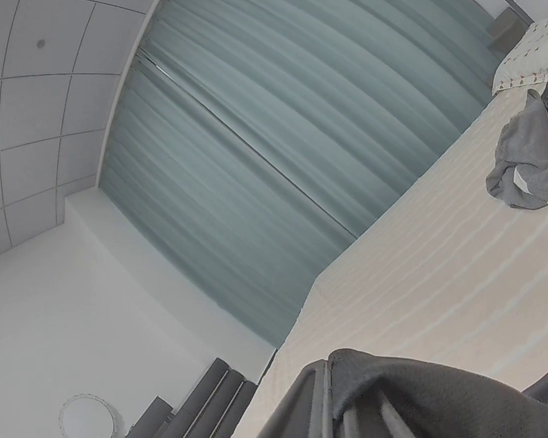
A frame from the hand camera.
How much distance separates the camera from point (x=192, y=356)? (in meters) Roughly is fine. 2.43 m
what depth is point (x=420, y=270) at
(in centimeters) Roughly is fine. 55 cm
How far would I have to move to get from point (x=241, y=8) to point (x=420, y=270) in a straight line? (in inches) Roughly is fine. 79 in
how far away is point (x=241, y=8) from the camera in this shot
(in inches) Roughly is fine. 60 in
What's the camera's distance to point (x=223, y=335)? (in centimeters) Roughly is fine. 248 cm
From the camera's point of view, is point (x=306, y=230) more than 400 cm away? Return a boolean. false
